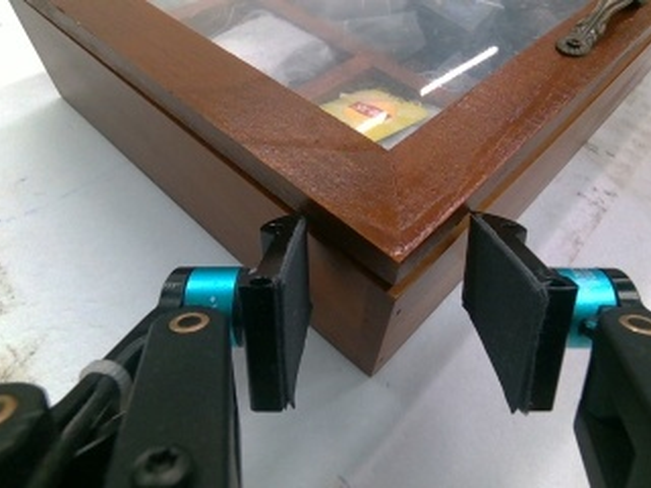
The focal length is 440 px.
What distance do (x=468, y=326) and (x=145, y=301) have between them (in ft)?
0.36

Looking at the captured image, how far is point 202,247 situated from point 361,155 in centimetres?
8.9

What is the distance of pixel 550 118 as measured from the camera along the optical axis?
0.11m

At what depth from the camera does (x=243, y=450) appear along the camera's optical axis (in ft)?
0.41

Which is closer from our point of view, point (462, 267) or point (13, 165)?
point (462, 267)

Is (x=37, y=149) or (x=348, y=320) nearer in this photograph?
(x=348, y=320)

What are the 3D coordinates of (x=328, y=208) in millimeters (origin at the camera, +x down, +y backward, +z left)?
(-7, -86, -1)

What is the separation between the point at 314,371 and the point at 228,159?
7.0 cm

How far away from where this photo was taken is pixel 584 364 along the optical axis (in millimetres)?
134

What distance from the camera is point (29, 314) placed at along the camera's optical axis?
14.7 cm

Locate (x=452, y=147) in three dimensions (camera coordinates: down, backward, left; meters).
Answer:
(-0.022, -0.098, -0.029)

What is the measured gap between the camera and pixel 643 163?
0.649 feet

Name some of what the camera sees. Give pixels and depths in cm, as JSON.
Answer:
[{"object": "small metal latch", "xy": [599, 23], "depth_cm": 14.1}]

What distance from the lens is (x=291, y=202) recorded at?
0.09m

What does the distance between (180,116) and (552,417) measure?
0.14 m

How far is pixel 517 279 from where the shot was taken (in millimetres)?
74

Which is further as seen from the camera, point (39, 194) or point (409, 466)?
point (39, 194)

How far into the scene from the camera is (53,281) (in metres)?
0.15
